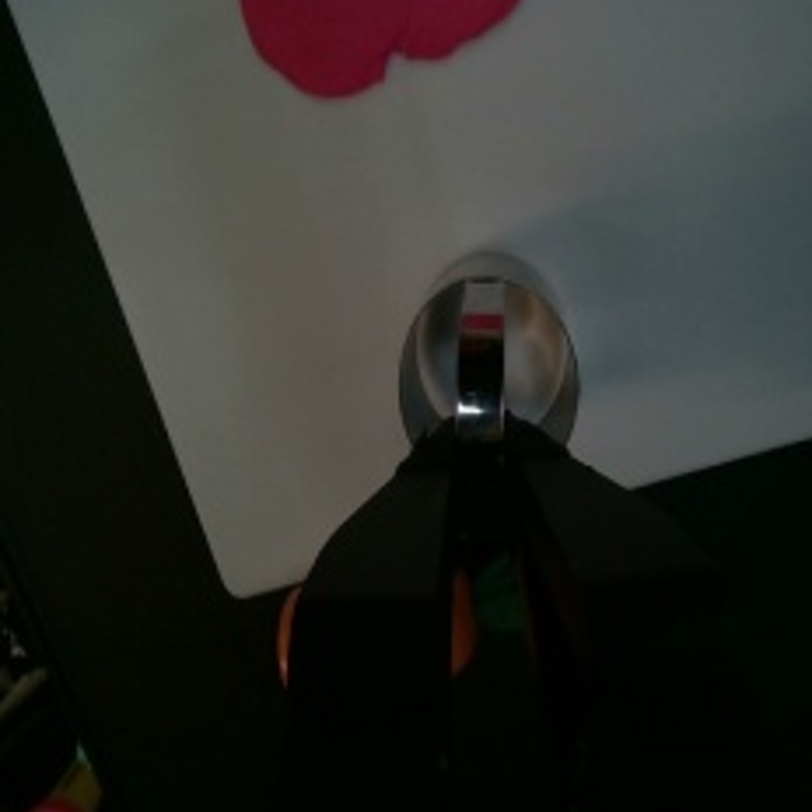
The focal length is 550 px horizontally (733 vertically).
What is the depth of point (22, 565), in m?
0.241
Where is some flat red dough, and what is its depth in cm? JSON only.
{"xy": [379, 1], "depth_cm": 17.5}
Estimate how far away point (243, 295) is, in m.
0.202
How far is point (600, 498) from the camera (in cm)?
9.5
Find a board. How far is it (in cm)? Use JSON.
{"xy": [666, 183], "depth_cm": 18.0}
